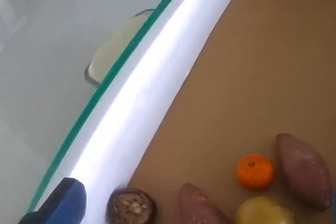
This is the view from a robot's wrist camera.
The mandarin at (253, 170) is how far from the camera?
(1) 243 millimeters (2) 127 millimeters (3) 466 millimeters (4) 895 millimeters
1
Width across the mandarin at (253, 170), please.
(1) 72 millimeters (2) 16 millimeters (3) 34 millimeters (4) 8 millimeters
3
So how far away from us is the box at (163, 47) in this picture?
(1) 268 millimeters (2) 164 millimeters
1
